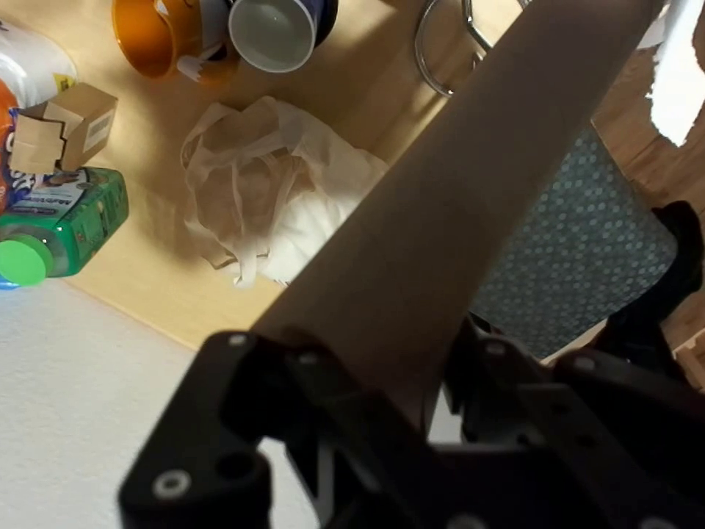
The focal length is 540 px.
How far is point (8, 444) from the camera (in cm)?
64.3
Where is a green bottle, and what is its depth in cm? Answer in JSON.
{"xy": [59, 222], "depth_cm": 60.5}
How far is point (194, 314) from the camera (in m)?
0.863
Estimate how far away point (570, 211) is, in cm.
103.8
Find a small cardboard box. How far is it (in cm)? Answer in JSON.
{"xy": [63, 127], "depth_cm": 59.4}
